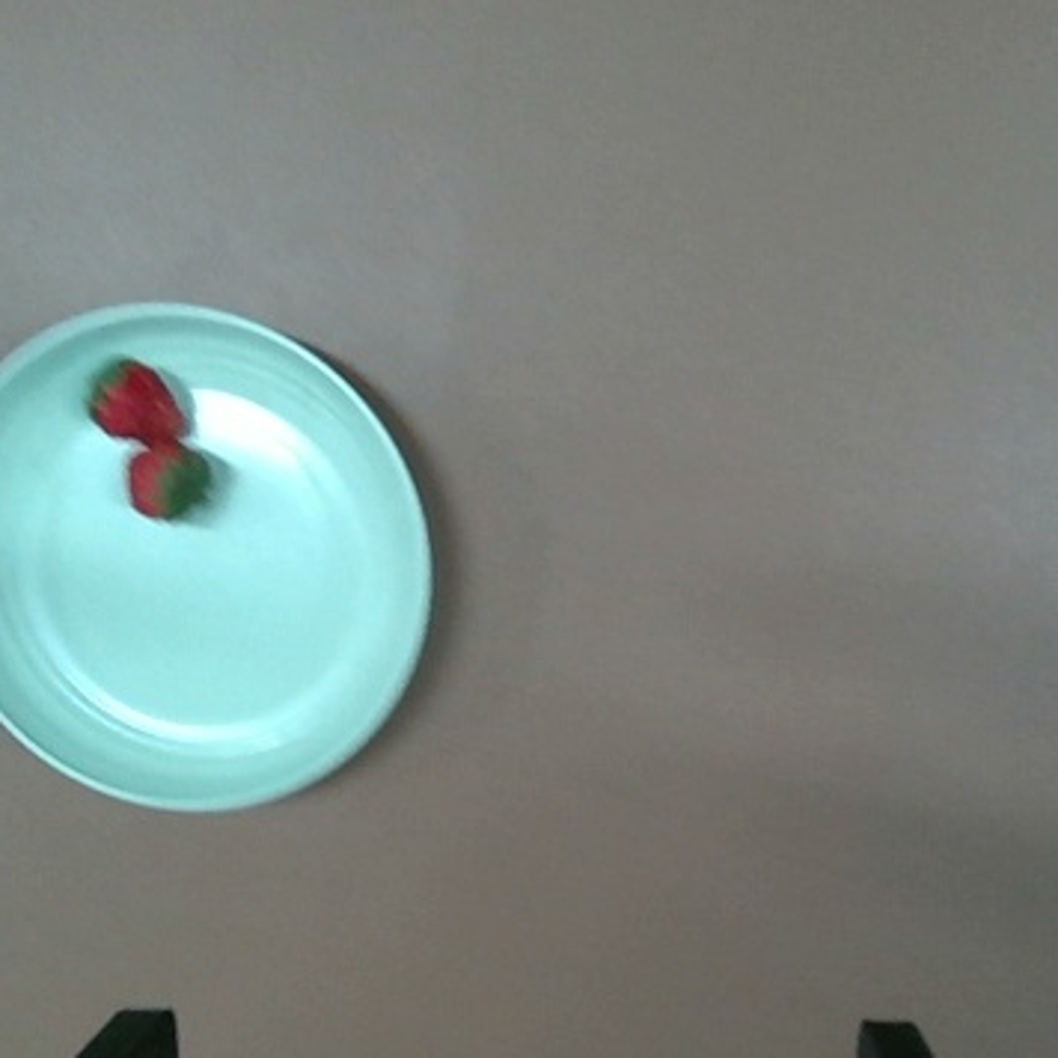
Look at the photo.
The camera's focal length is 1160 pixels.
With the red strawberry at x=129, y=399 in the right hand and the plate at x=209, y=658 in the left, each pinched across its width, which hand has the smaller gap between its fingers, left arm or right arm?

right arm

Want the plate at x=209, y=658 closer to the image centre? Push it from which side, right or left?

left

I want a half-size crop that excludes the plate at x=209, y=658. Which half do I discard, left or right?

left

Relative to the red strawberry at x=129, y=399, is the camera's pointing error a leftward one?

no

